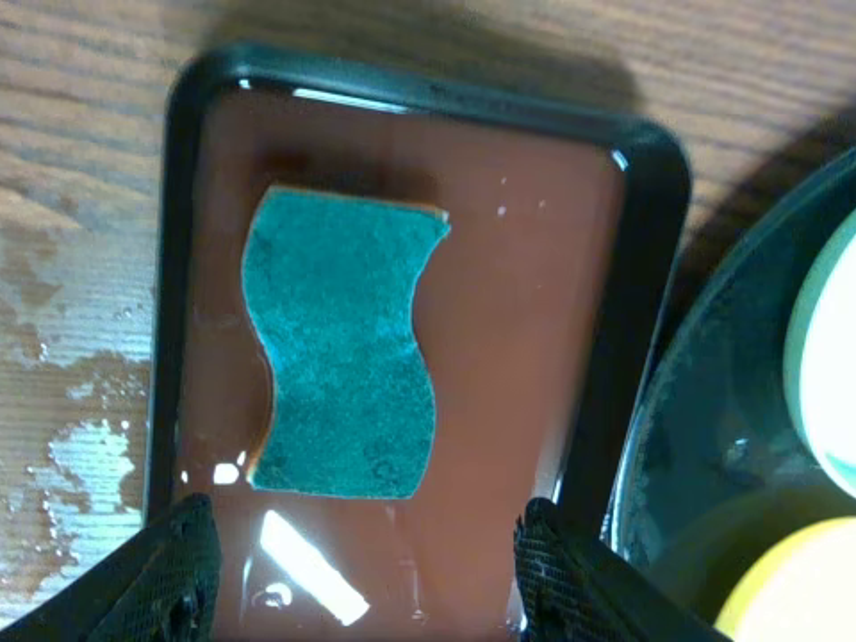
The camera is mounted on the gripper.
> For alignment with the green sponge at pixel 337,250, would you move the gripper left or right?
left
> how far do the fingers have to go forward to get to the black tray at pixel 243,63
approximately 0.139 metres
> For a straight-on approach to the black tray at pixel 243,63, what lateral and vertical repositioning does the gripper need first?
0.041 metres left, 0.065 metres up
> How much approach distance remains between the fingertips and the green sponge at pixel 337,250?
approximately 0.127 metres
